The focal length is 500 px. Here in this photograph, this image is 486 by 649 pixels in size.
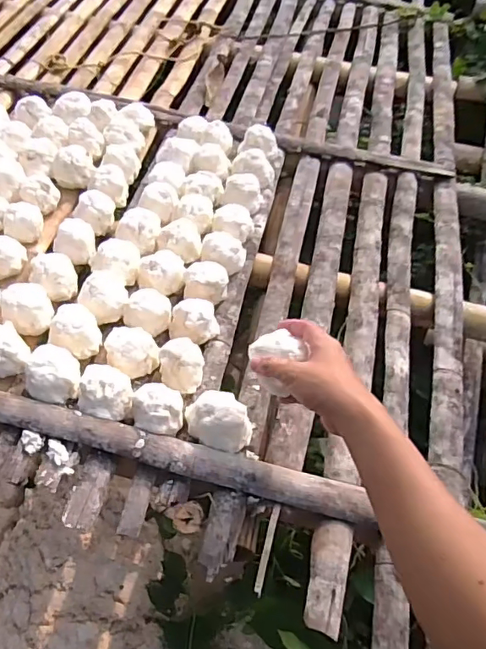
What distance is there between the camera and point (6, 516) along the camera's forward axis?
105.9 centimetres

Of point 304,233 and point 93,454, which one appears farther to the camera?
point 304,233

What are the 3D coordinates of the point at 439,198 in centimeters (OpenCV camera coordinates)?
(34.4, -21.6, 109.7)

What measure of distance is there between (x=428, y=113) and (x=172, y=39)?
2.116 ft

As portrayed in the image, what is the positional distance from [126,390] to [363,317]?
0.398 m

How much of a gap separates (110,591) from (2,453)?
595mm

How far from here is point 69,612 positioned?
0.965 metres

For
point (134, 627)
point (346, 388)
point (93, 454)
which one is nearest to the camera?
point (346, 388)

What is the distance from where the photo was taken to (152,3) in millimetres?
1512

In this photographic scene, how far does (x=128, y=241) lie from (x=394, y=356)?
44.3 centimetres

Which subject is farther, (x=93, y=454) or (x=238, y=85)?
(x=238, y=85)

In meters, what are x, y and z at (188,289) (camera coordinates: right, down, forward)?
(-0.095, -0.047, 0.814)

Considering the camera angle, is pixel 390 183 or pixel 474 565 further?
pixel 390 183

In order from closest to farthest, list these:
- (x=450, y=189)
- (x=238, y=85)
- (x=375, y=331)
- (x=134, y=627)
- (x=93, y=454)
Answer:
(x=93, y=454) < (x=375, y=331) < (x=134, y=627) < (x=450, y=189) < (x=238, y=85)

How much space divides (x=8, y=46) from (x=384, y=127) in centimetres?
93.2

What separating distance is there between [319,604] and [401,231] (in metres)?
0.691

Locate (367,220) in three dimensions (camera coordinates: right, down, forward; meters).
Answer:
(0.206, -0.172, 1.029)

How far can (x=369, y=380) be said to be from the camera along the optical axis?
0.766 meters

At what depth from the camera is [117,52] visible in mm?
1339

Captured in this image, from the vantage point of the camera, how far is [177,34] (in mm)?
1430

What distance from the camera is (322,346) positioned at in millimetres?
553

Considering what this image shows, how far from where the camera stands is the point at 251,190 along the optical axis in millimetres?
977

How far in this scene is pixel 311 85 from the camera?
136.3cm
